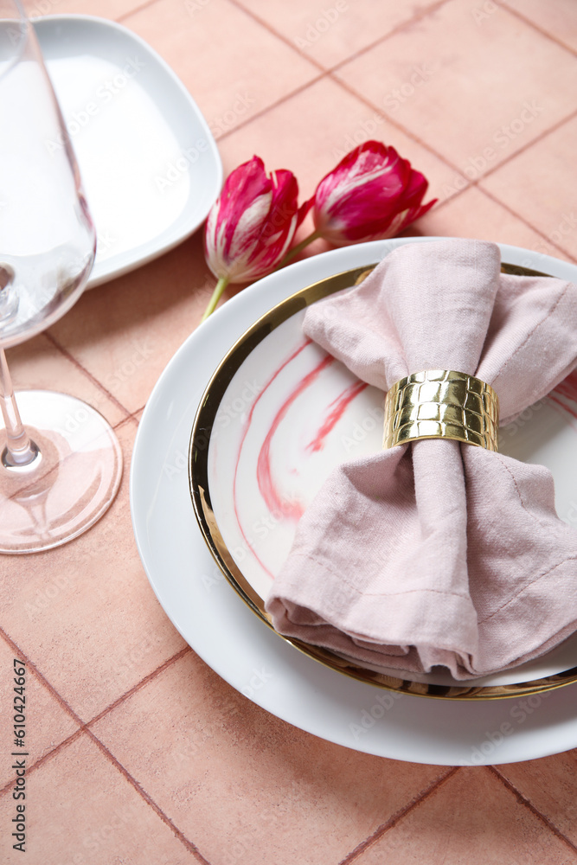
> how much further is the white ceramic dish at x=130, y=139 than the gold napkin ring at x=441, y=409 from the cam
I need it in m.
0.163m
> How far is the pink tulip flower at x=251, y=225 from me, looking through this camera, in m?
0.585m
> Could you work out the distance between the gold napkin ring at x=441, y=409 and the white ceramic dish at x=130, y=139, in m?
0.268m
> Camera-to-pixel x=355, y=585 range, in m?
0.468m
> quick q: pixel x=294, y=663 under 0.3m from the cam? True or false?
false
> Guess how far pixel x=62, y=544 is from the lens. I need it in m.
0.556m
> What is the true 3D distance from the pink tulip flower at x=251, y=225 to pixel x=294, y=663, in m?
0.219m
